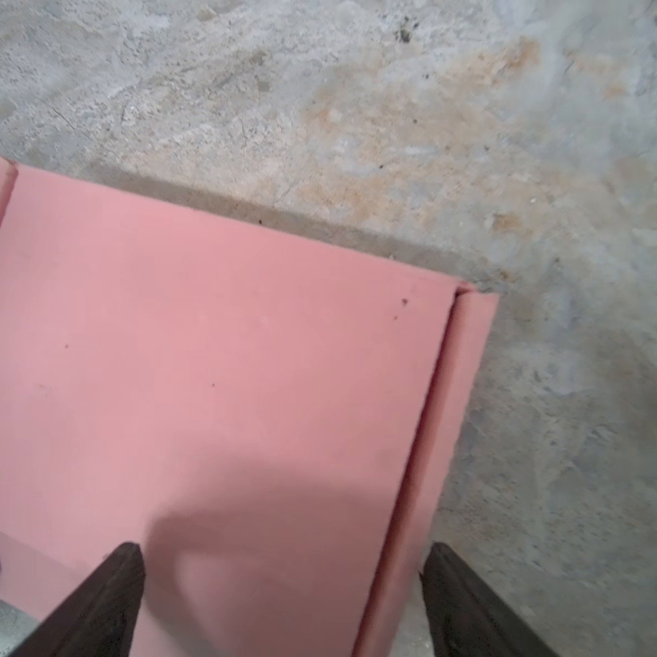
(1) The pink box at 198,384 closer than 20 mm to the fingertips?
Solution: no
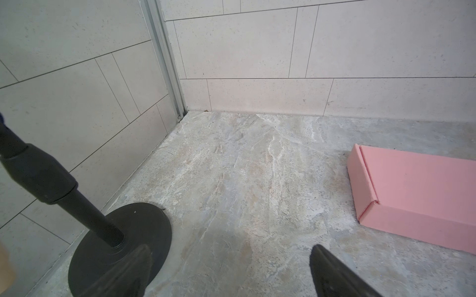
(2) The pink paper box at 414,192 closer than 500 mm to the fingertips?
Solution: yes
